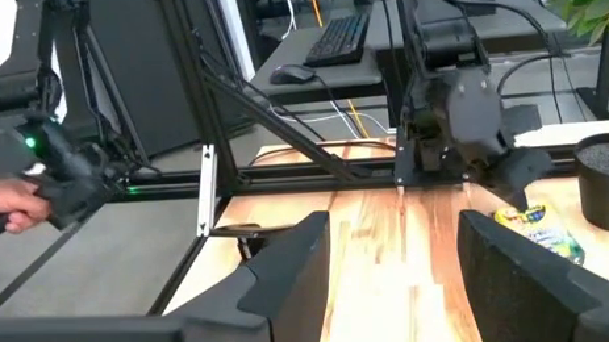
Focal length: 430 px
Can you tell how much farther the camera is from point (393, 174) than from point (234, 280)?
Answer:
My estimate is 64.0 cm.
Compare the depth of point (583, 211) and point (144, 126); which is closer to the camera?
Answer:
Closer: point (583, 211)
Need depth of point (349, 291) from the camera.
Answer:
Somewhere near 53.6 cm.
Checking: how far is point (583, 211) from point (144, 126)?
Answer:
Looks like 294.4 cm.
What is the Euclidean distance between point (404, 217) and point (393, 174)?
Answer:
It's about 10.2 cm.
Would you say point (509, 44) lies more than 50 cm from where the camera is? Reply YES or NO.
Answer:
YES.
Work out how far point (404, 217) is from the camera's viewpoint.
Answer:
Its depth is about 63.3 cm.
